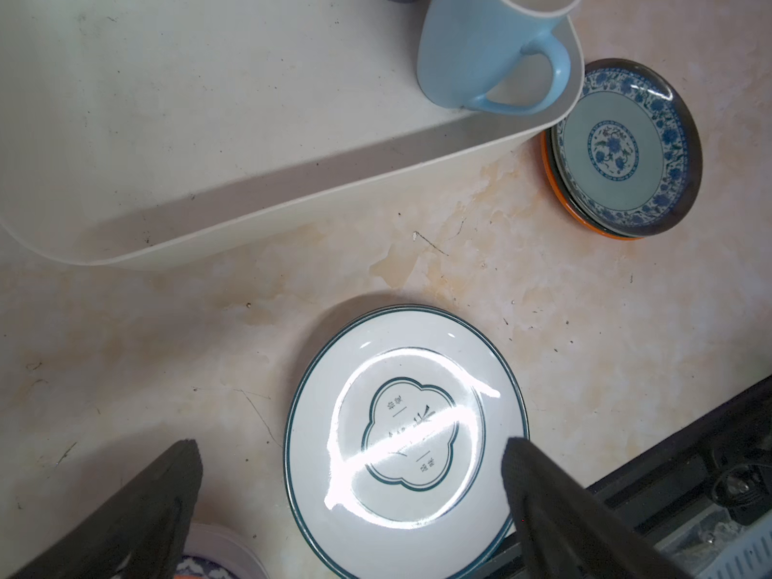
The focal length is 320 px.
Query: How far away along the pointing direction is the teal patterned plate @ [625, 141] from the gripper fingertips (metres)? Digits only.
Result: 0.255
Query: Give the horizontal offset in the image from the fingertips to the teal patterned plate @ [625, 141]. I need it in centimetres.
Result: 26.1 right
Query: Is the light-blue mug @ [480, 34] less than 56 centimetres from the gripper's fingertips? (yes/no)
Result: Yes.
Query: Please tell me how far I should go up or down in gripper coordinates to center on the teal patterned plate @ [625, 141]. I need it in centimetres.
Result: 6.0 up
